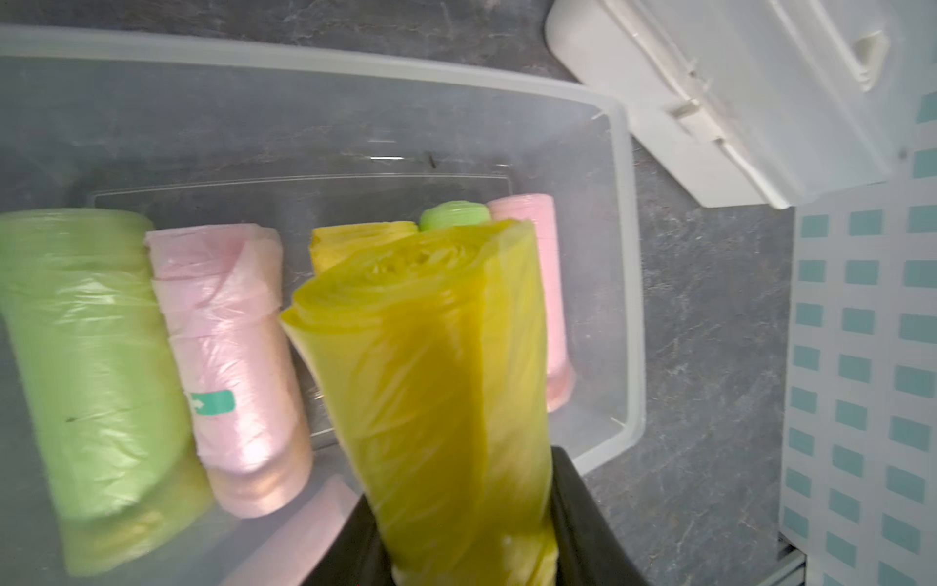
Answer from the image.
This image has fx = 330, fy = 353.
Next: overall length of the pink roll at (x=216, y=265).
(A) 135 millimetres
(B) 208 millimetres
(A) 135 millimetres

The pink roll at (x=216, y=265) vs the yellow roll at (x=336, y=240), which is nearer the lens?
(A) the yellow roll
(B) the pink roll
(B) the pink roll

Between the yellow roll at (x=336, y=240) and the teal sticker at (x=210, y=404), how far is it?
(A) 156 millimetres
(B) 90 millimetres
(B) 90 millimetres

